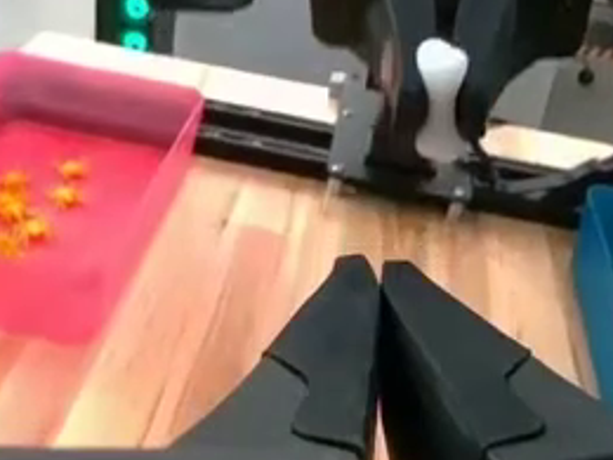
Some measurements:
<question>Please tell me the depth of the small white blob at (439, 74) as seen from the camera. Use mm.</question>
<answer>143</answer>
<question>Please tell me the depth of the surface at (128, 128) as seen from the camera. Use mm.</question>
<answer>671</answer>
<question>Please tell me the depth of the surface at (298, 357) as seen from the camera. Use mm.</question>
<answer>74</answer>
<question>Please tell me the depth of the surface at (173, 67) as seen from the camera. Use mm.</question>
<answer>803</answer>
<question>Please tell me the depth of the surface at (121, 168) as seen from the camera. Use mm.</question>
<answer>643</answer>
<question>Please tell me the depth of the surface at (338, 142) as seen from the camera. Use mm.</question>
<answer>687</answer>
